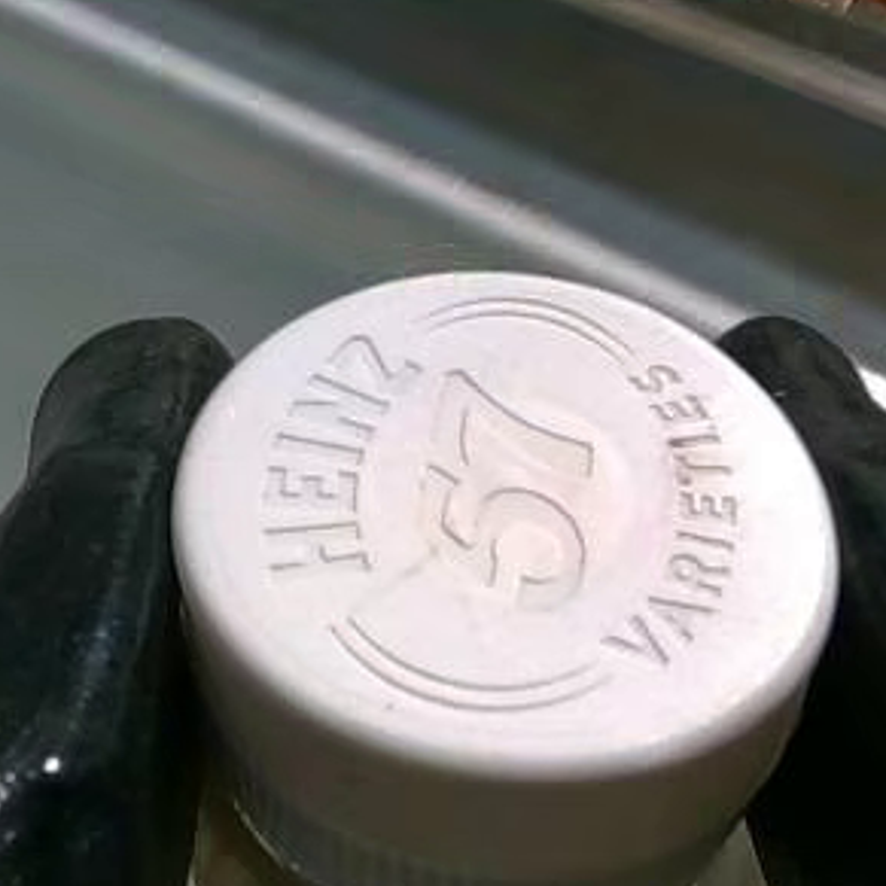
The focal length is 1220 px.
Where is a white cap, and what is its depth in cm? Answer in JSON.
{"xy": [509, 549], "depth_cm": 6.7}
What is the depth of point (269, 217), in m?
0.20
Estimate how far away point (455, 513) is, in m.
0.07
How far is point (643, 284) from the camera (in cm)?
17.4
